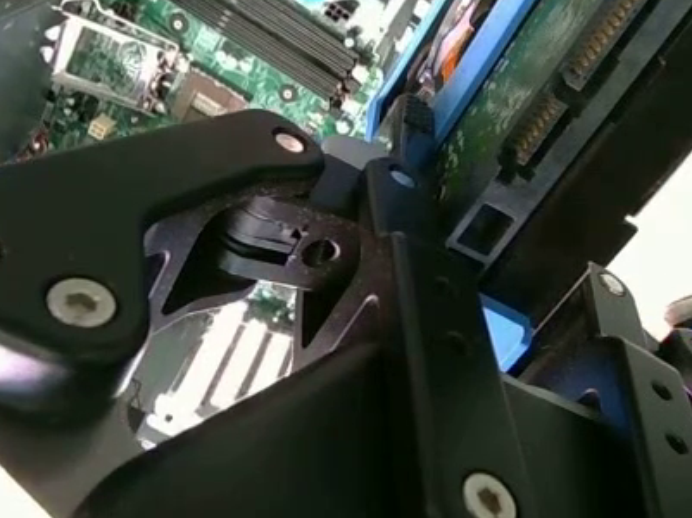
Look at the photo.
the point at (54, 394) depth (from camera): 69 millimeters
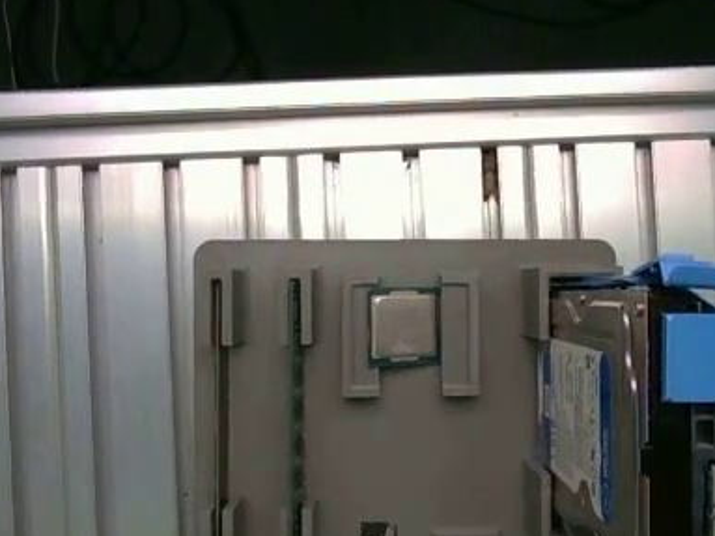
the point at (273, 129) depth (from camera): 378 millimeters
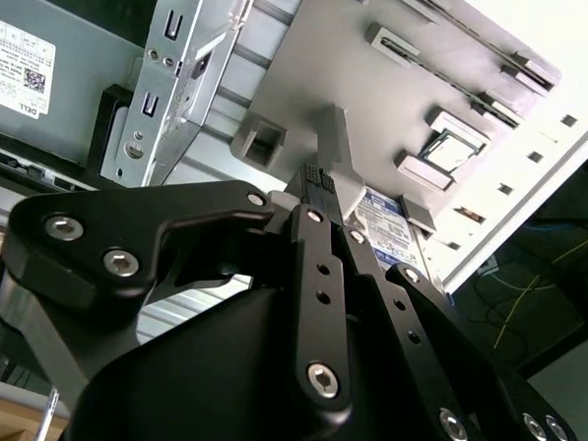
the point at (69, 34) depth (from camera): 180 millimeters
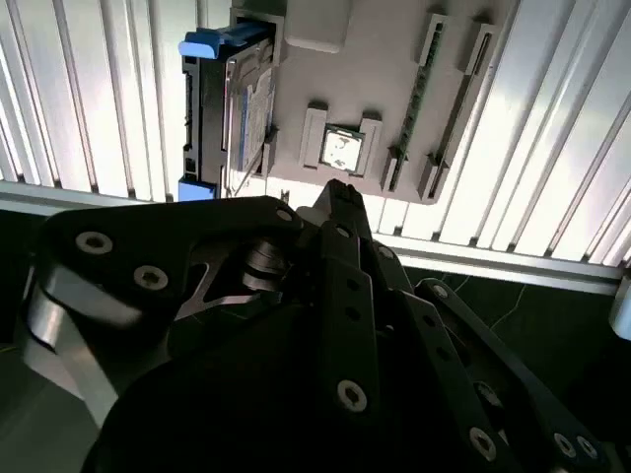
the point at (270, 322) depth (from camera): 82 millimeters
